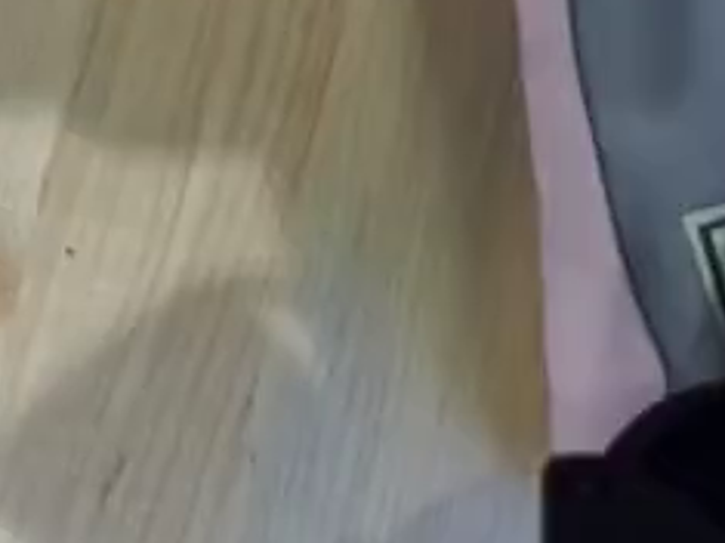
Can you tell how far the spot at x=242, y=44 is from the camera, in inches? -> The spot at x=242, y=44 sits about 8.8 in away.
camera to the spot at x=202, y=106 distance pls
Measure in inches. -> 8.8 in.
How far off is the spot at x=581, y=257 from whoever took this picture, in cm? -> Around 21.0 cm.
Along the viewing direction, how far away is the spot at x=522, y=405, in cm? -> Its depth is about 23.5 cm.
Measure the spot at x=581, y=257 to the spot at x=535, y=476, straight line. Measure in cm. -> roughly 5.4 cm
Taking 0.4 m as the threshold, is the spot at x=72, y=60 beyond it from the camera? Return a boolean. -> False
